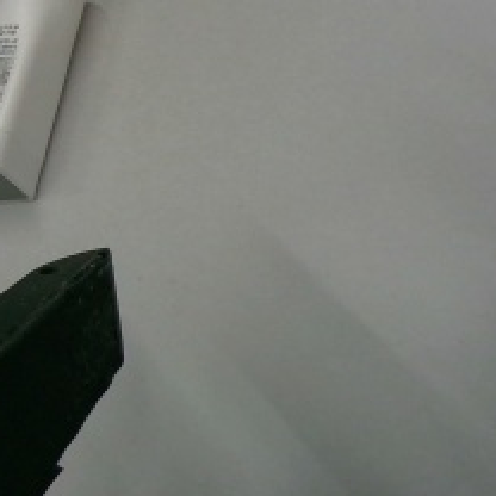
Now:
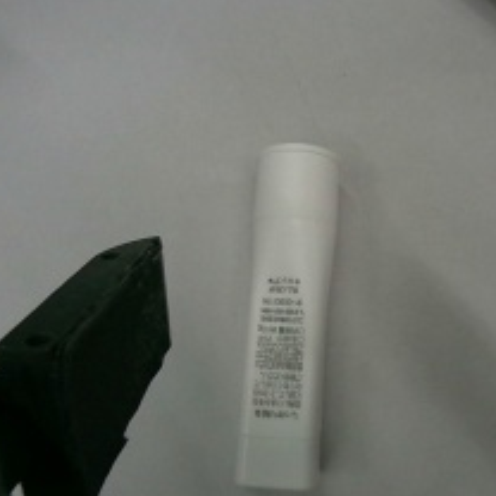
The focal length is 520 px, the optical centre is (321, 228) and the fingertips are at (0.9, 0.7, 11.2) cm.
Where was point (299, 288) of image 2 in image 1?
[17, 31]
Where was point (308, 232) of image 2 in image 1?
out of view
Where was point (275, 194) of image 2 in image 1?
out of view
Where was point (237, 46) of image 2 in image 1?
out of view
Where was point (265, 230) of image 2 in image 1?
[2, 1]
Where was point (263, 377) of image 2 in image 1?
out of view
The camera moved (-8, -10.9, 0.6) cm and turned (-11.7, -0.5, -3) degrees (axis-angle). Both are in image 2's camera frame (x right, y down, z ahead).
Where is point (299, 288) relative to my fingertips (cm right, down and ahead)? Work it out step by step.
Same point in image 1: (17, 31)
Lens distortion: small
Corrected for the turn = (17, 31) rotated by (11.7, 0.5, 3) degrees = (4, -119)
Disparity in y = -119 - 288 = -407 px
Pixels from centre = -119 - 228 = -347 px
Depth = (focal length · move down - pixels from centre · move ahead) / disparity = (520 · (-10.9) - (-347) · 0.6) / (-407) = (-5668 - (-208.2)) / (-407) = -5459.8 / (-407) = 13.4 cm
Right of the camera = (x - centre x) · depth / focal length = (299 - 321) · 13.4 / 520 = -0.6 cm
Down from the camera = (y - centre y) · depth / focal length = (288 - 228) · 13.4 / 520 = 1.5 cm
Offset = (right, down, depth) - fingertips = (-0.6, 1.5, 13.4) - (0.9, 0.7, 11.2) = (-1.5, 0.8, 2.2) cm
Would the fingertips close on that exact spot? no
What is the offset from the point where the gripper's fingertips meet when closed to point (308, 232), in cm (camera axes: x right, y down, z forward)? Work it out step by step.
Same point in image 1: out of view, so can't triangulate
Depth by eye ≈ 13.8 cm
Right of the camera = (x - centre x) · depth / focal length = (308 - 321) · 13.8 / 520 = -0.3 cm
Down from the camera = (y - centre y) · depth / focal length = (232 - 228) · 13.8 / 520 = 0.1 cm
Offset = (right, down, depth) - fingertips = (-0.3, 0.1, 13.8) - (0.9, 0.7, 11.2) = (-1.2, -0.6, 2.6) cm
Would the fingertips close on that exact spot? no
